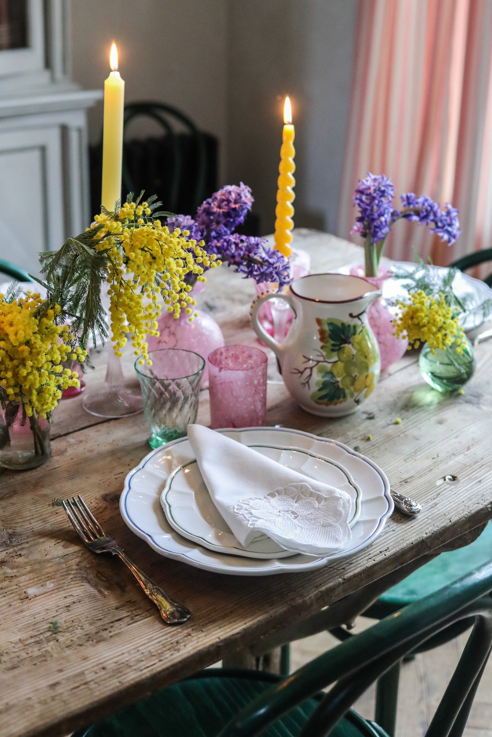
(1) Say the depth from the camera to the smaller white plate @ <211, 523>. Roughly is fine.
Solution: approximately 45 in
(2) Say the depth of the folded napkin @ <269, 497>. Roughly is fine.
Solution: approximately 45 in
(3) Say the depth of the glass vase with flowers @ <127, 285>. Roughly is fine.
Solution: approximately 45 in
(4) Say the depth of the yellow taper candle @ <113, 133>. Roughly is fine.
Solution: approximately 51 in
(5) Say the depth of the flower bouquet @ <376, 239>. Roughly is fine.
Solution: approximately 58 in
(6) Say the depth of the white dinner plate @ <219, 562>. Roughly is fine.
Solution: approximately 43 in
